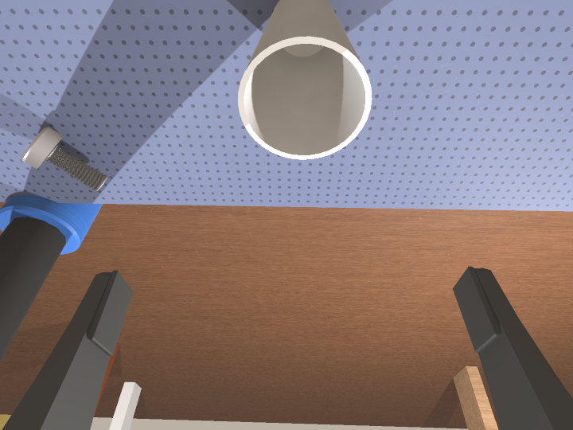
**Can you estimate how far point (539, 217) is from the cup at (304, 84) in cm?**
145.0 centimeters

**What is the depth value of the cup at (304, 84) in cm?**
23.7 centimeters

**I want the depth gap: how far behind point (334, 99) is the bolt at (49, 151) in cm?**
8.9 centimeters

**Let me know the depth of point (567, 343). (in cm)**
215.1 centimeters

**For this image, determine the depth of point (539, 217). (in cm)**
131.4 centimeters

